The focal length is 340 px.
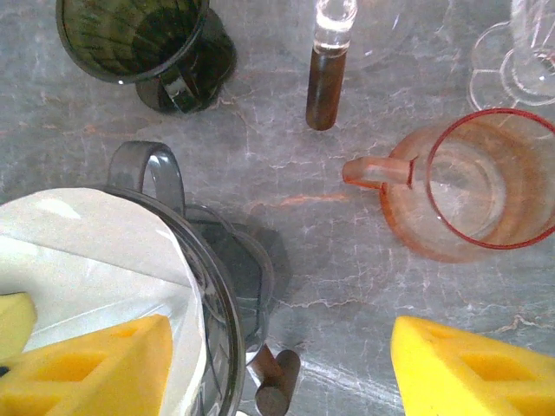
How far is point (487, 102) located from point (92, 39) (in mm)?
295

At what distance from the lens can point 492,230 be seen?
254 millimetres

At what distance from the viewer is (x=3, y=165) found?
1.039 ft

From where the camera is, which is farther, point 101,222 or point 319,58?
point 319,58

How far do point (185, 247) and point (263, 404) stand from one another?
118 mm

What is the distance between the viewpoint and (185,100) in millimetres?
222

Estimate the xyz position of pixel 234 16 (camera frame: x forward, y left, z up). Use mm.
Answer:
(293, 40, 164)

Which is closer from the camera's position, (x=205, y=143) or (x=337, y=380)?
(x=337, y=380)

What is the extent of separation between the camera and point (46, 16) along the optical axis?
0.32 meters

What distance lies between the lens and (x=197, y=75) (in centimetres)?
28.0

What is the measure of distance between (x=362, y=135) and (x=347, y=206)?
0.06 m

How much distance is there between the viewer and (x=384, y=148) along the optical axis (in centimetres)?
27.0

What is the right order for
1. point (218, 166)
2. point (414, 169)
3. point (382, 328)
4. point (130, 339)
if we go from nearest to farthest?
point (130, 339), point (414, 169), point (382, 328), point (218, 166)

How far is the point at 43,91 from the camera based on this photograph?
31.5 centimetres

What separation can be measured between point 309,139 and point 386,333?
0.17m

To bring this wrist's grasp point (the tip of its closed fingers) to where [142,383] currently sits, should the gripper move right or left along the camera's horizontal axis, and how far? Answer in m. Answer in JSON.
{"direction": "left", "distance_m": 0.032}

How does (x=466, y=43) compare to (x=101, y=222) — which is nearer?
(x=101, y=222)

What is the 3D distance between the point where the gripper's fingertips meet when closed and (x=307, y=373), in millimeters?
200

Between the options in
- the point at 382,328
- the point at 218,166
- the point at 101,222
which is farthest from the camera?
the point at 218,166

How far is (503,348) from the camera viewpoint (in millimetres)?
71

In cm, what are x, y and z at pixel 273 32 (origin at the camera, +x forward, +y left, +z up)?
(28.7, 0.6, 14.7)

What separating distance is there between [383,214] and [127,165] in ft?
0.65

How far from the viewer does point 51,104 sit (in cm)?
31.3

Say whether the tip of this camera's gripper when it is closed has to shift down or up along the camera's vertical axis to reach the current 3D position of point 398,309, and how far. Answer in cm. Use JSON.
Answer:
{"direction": "down", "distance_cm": 4.6}

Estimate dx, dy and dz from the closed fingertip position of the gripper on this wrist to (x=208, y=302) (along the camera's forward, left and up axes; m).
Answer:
(0.013, 0.023, 0.005)

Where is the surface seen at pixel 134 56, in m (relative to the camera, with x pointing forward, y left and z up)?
(0.266, 0.116, 0.117)

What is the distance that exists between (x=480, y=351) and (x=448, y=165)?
8.64 inches
